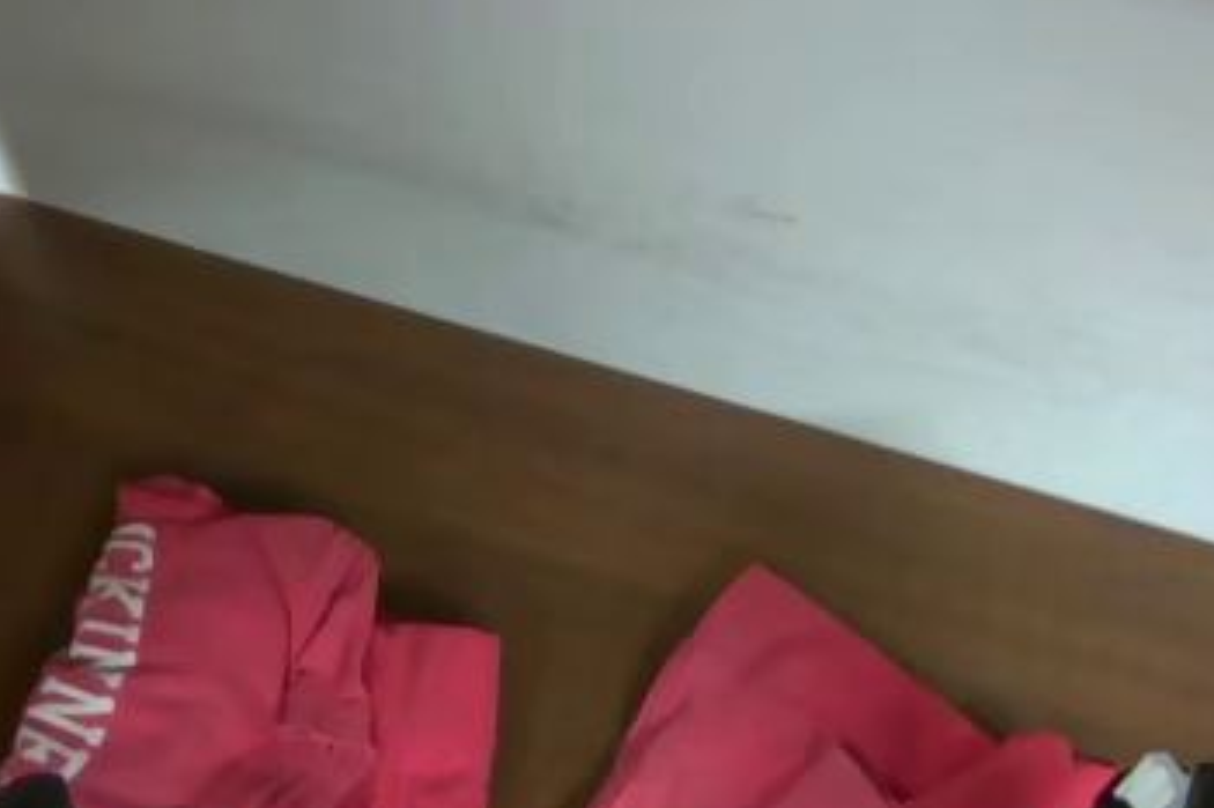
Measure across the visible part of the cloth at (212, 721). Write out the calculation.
True size: about 22.0 cm
Opposite edges: (36, 691), (487, 769)
Size in pixels = sqrt((487 - 36)^2 + (769 - 691)^2) = 458 px
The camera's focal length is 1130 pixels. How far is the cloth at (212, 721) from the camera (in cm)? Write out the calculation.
Depth = focal length * true size / size in pixels = 1130 * 22.0 / 458 = 54.3 cm
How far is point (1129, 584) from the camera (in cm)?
71.5
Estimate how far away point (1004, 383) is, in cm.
67.9
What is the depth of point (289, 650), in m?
0.571
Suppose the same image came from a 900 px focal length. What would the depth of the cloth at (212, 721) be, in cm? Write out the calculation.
Depth = focal length * true size / size in pixels = 900 * 22.0 / 458 = 43.2 cm
